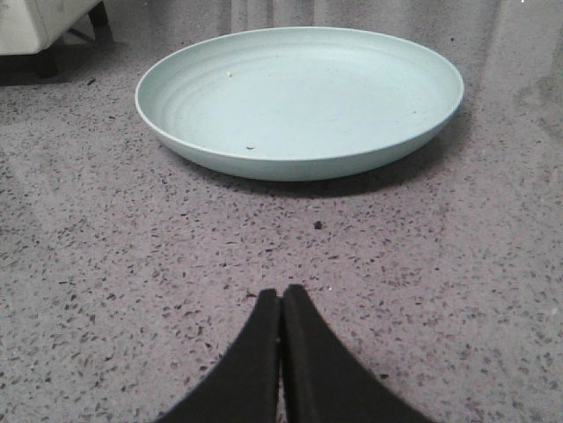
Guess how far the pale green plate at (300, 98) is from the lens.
302 millimetres
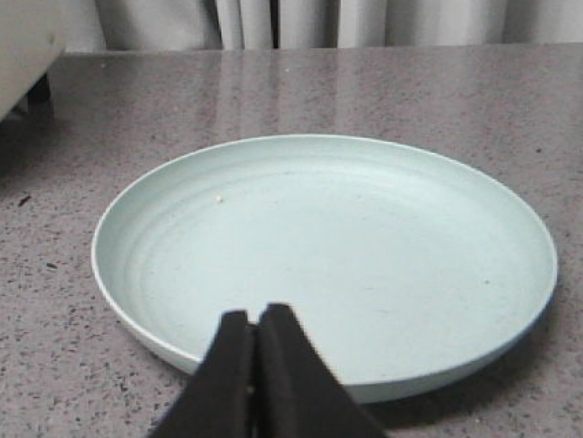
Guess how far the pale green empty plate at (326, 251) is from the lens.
329 millimetres
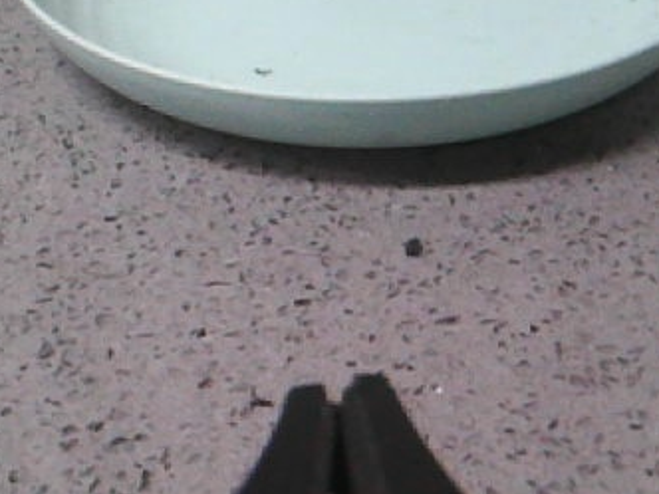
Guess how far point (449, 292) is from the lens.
194 millimetres
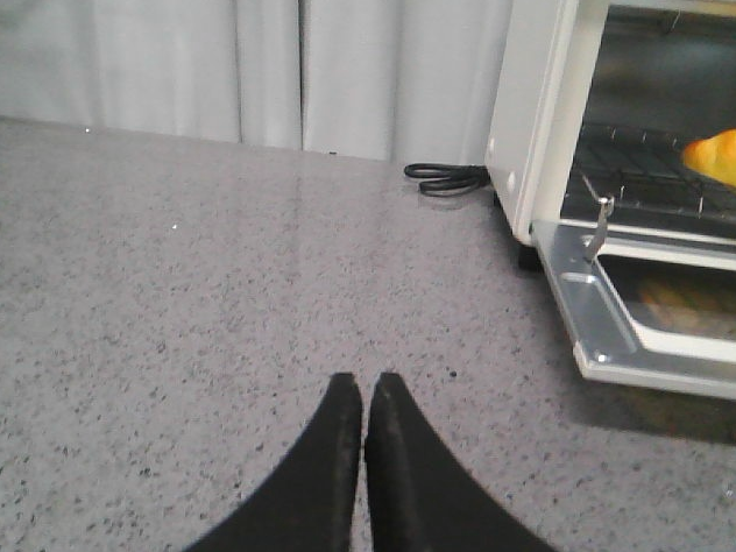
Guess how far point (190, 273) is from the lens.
361 millimetres
